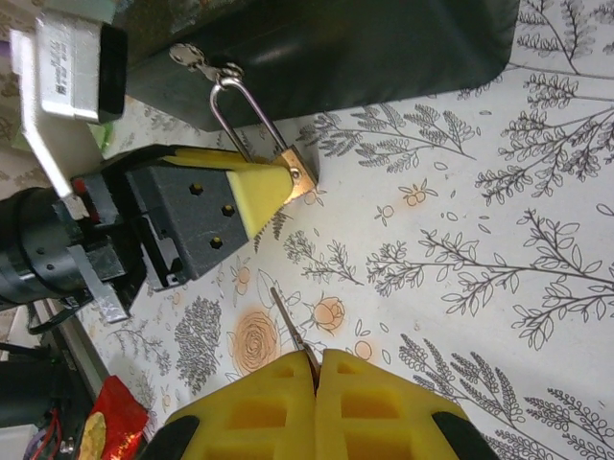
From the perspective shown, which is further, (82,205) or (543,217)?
(82,205)

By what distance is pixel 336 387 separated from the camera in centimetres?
7.2

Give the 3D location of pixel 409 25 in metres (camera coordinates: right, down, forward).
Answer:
(0.034, -0.070, 0.127)

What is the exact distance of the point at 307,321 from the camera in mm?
193

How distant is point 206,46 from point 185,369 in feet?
0.67

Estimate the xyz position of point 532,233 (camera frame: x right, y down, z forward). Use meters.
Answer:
(0.079, 0.001, 0.132)

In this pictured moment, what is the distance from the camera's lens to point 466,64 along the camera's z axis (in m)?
0.14

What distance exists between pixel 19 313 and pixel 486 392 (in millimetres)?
707

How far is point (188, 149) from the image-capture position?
0.21 meters

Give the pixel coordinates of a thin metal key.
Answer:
(291, 331)

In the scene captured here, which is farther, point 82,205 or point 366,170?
point 366,170

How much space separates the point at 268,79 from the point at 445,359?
15.3cm

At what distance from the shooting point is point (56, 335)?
43.7cm

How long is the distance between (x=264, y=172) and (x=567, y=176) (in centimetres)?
12.7

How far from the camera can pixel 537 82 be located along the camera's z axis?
142mm

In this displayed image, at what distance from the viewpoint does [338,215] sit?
0.20m

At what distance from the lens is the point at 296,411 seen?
0.06 m

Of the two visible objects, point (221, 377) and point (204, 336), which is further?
point (204, 336)
